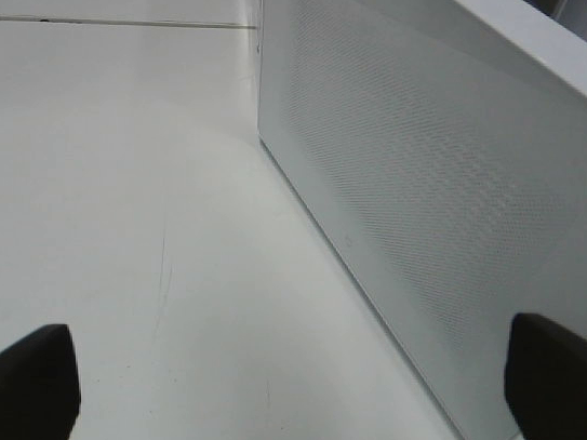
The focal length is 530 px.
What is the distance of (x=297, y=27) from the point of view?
404 mm

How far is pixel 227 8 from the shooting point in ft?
2.40

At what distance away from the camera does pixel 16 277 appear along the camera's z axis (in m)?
0.44

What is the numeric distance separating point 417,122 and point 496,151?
0.06 meters

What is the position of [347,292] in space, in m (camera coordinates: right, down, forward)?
(0.046, 0.062, 0.457)

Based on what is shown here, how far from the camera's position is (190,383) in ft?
1.30

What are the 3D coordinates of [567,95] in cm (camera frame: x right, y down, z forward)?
(11.2, -5.1, 22.1)

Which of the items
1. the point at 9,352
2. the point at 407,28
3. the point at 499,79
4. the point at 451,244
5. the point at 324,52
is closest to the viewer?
the point at 9,352

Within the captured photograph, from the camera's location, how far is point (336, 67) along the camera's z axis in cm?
37.3

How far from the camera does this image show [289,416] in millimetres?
388

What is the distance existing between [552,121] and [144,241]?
34.9 cm

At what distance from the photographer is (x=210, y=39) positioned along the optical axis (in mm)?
679

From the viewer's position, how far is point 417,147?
32.1 cm

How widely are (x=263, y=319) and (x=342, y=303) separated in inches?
2.67

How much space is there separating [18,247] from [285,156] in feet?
0.81

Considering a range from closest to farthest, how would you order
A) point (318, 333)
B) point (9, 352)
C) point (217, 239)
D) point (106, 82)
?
point (9, 352) < point (318, 333) < point (217, 239) < point (106, 82)

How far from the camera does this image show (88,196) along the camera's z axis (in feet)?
1.65

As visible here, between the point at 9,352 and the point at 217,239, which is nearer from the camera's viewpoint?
the point at 9,352

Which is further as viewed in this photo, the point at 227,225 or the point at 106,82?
the point at 106,82

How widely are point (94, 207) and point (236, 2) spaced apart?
0.40m

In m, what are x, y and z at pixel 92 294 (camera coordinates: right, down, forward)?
(-0.164, 0.061, 0.437)

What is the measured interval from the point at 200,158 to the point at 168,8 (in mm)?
293
